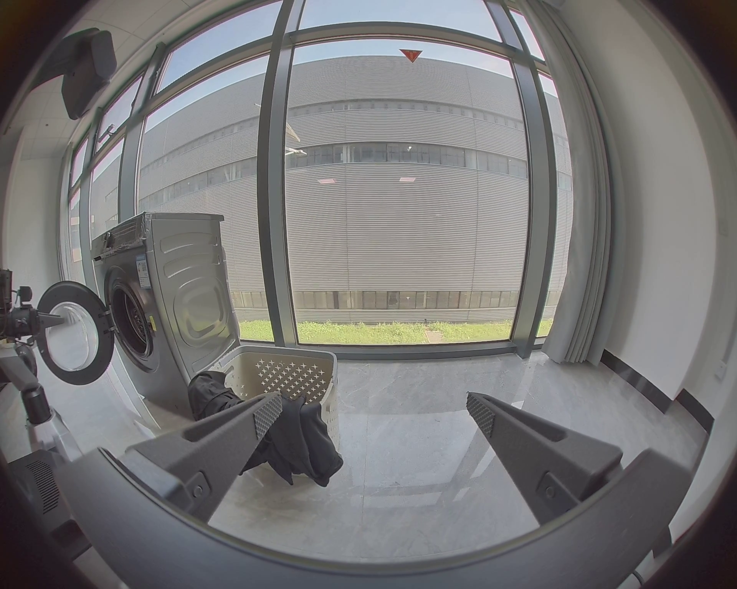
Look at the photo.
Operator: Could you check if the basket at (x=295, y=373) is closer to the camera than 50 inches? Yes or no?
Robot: yes
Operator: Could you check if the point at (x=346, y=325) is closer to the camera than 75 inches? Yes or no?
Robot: yes
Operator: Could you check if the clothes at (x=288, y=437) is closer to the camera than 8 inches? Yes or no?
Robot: no
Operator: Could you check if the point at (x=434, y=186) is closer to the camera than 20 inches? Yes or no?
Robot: no
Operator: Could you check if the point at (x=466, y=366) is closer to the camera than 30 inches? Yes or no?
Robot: no
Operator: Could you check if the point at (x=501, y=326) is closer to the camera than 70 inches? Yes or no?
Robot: yes
